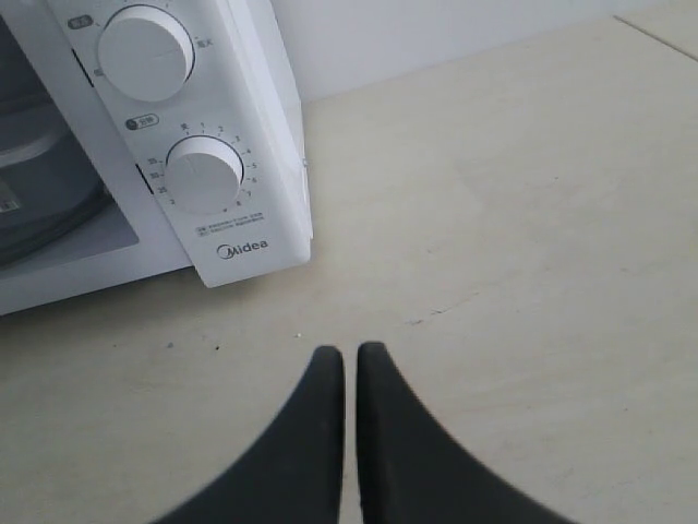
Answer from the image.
Question: In three-dimensional space, how far apart are the surface at (642, 318) and the surface at (636, 228)?
Answer: That's roughly 7.8 cm.

Question: What depth would a depth sensor at the camera report for the surface at (618, 189)?
Answer: Somewhere near 38.9 cm.

Question: Is the surface at (216, 382) nearer to the camera than the surface at (147, 33), or the other way round?
Answer: Closer: the surface at (147, 33)

Question: The surface at (216, 382) from the surface at (207, 265), distance?
Answer: Best guess: 8.2 cm.

Question: What's the z-distance of the surface at (636, 228) from the camera?
Answer: 35.5 cm, roughly.

Question: Measured from the camera, is the surface at (666, 295) farther than the surface at (207, 265)? Yes or no?
Answer: No

